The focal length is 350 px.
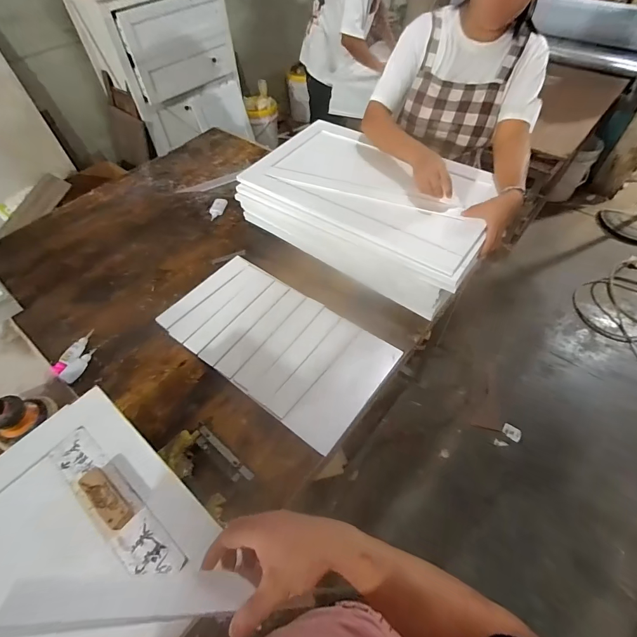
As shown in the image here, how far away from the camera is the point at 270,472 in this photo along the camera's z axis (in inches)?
26.36

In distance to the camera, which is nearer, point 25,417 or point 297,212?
point 25,417

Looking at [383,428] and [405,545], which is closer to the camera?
[405,545]

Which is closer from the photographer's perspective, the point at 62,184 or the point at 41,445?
the point at 41,445

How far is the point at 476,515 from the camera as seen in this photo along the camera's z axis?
122.1 cm

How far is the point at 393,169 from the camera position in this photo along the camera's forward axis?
3.019ft

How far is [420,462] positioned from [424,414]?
0.209 m

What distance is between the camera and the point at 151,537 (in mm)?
474

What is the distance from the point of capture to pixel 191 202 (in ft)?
4.051

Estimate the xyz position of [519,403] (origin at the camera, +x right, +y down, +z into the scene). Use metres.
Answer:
(0.977, 0.415, 1.713)

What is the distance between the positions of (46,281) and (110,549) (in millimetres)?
827

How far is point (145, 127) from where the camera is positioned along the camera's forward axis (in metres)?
2.332

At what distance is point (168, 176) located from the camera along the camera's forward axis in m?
1.332

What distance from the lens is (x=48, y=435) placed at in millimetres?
560

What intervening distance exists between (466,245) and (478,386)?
1.204 metres

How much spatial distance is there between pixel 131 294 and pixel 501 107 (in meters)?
1.162

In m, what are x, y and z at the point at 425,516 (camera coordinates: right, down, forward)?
(0.415, 0.767, 1.366)

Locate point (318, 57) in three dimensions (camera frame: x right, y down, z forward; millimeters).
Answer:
(2, -1567, 2113)

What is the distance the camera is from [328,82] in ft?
7.025

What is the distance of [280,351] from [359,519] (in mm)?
976

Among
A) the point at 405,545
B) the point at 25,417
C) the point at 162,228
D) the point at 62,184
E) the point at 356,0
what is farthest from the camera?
the point at 62,184

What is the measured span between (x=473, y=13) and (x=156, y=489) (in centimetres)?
121.7

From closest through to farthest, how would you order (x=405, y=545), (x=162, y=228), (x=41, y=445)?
(x=41, y=445) → (x=162, y=228) → (x=405, y=545)
